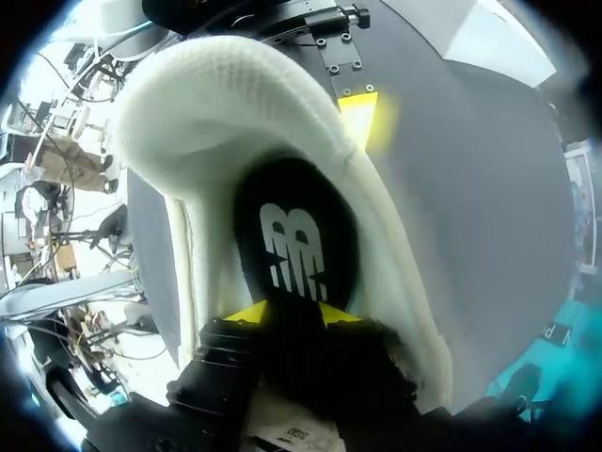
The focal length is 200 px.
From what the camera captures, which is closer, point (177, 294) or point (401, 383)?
point (401, 383)

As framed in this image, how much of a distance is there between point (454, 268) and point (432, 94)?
126 mm

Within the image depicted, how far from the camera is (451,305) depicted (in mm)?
105

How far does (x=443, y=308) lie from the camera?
10.7cm

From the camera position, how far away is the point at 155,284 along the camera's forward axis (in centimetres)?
16.0

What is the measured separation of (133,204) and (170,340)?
15.5 cm

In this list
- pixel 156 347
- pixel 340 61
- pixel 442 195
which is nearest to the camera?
pixel 340 61

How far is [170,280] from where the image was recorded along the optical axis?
0.155 meters

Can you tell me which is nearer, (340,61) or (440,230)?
(340,61)

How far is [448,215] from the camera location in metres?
0.101

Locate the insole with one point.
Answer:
(293,247)

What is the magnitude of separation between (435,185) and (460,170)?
2.6 centimetres

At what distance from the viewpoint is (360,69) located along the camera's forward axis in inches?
2.76

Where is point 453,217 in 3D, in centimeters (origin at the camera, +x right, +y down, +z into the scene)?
(10.5, -0.7, 10.0)

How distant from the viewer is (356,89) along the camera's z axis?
72 millimetres

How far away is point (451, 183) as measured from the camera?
0.099 meters

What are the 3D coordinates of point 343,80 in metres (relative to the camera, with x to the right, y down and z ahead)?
(0.023, -0.068, 0.072)

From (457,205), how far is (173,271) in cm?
23.2
